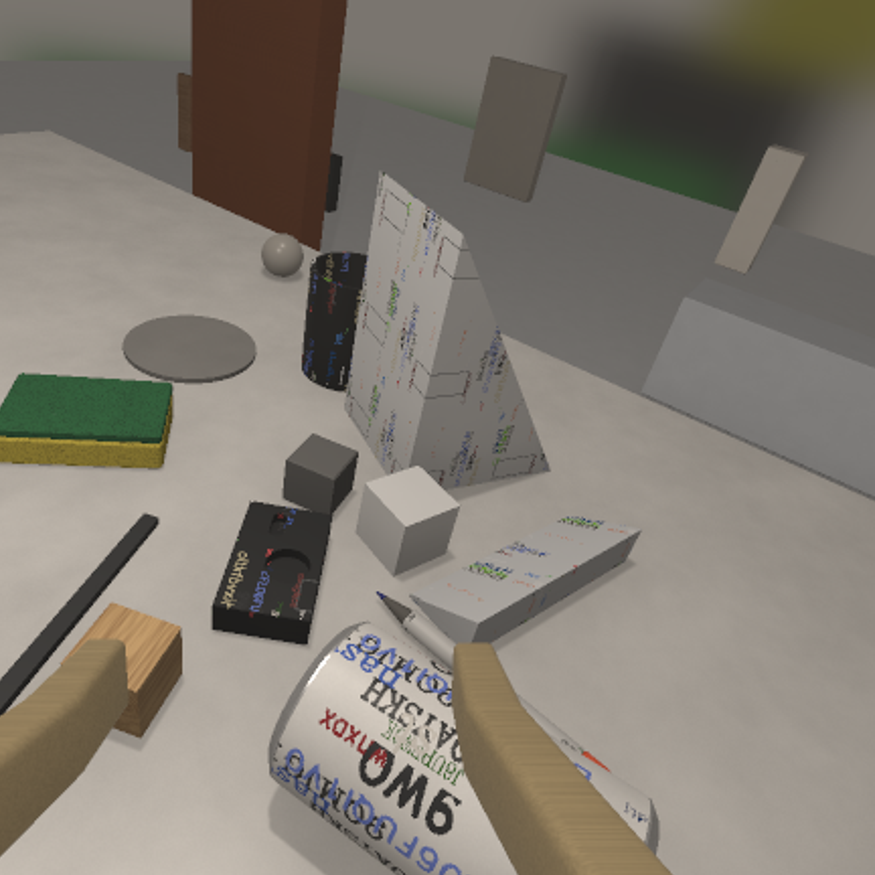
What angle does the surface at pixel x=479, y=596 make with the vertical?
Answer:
~59 degrees
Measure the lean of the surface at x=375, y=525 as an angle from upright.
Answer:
~0 degrees
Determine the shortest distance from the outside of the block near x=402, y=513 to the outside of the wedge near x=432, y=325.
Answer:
~1.4 cm
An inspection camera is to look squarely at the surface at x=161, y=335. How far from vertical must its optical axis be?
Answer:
~0 degrees
